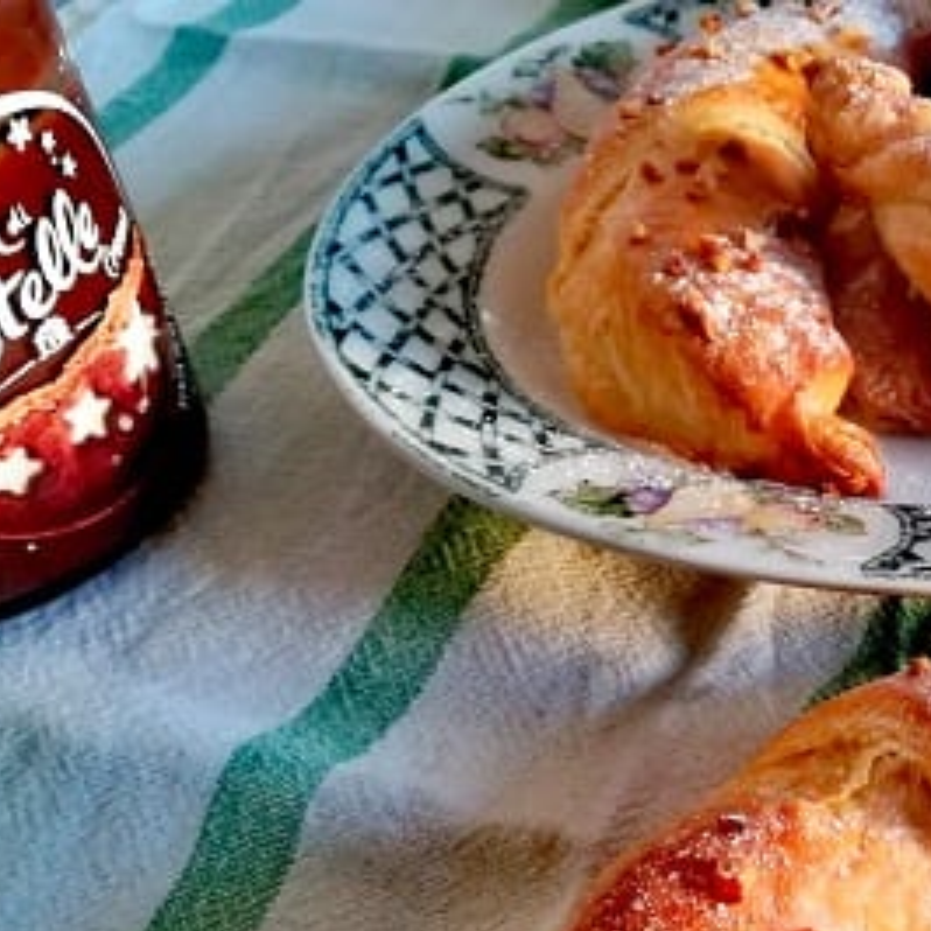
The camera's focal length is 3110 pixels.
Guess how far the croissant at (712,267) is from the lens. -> ~462 mm.
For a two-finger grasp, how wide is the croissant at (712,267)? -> ~42 mm.
